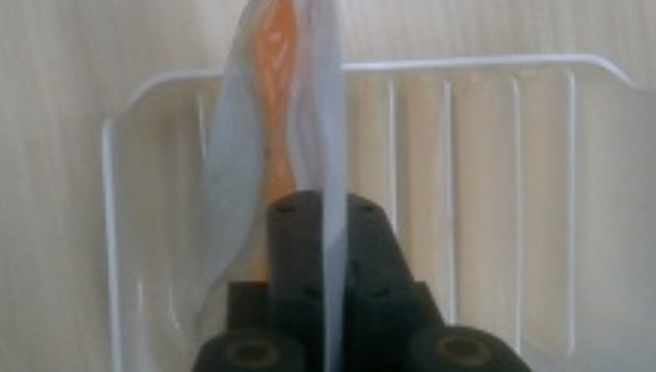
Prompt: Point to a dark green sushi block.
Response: The camera can't see the dark green sushi block from here.

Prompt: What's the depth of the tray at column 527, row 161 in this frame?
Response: Somewhere near 333mm.

